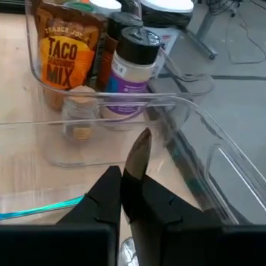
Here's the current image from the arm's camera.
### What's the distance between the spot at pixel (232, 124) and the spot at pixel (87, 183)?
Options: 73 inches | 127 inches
73 inches

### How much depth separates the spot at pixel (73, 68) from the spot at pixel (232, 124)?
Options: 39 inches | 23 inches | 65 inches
65 inches

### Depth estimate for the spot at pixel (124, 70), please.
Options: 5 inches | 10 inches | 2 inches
10 inches

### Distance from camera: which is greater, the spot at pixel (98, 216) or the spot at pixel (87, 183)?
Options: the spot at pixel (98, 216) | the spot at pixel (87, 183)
the spot at pixel (87, 183)

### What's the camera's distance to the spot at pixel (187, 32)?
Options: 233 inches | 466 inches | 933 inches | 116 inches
116 inches

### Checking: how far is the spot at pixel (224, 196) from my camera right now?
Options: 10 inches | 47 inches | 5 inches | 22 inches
10 inches

